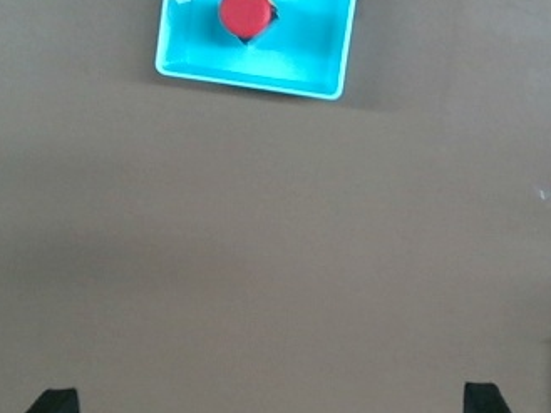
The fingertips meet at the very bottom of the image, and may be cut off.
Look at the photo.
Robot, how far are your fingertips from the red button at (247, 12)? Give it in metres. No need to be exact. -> About 0.36 metres from the red button at (247, 12).
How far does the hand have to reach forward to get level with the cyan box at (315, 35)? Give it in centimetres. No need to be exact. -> The cyan box at (315, 35): 41 centimetres.
